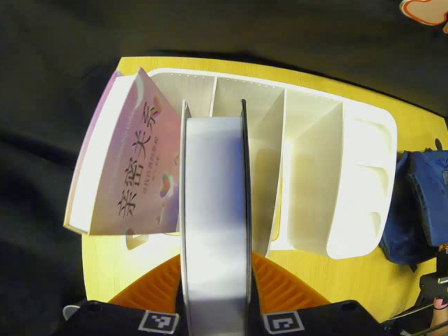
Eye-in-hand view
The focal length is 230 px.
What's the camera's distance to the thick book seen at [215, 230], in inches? About 4.2 in
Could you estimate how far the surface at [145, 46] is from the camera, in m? About 0.333 m
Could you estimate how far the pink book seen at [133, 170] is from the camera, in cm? About 17.3 cm
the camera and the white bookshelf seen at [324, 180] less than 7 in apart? Nope
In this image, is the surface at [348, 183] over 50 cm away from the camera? Nope
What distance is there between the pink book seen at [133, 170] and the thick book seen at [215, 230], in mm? About 102 mm
